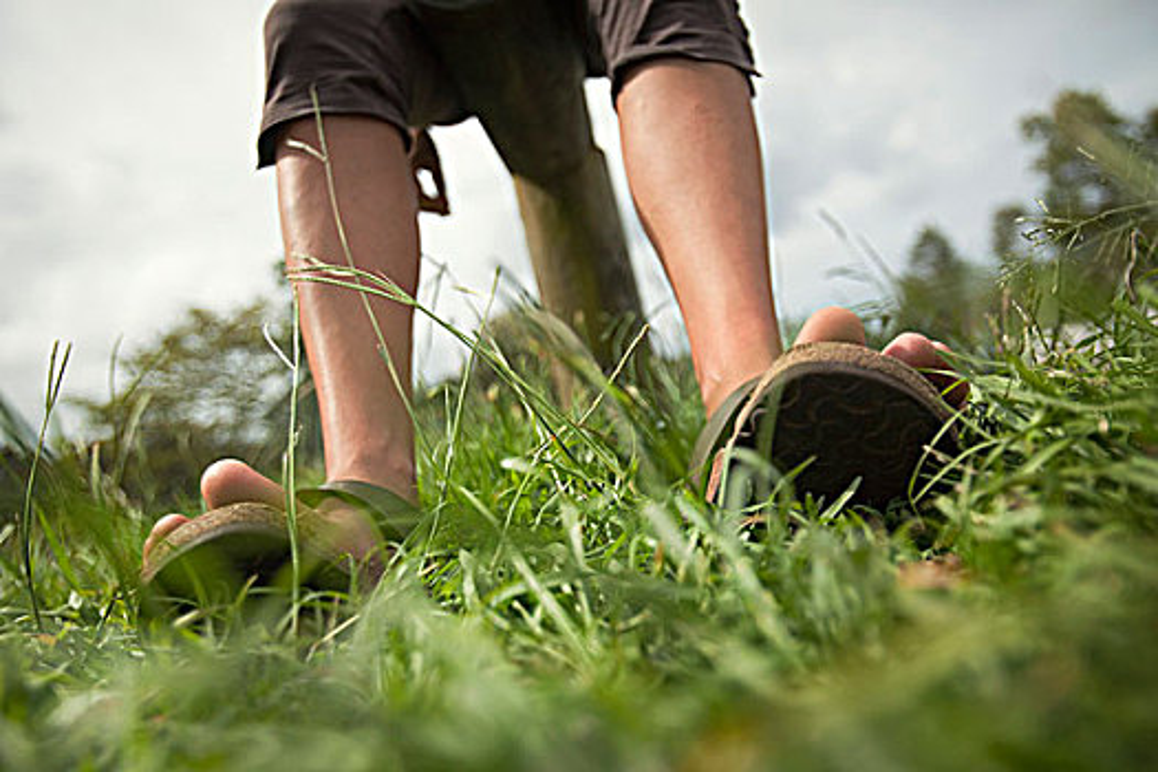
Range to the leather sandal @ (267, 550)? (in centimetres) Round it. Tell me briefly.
59 cm.
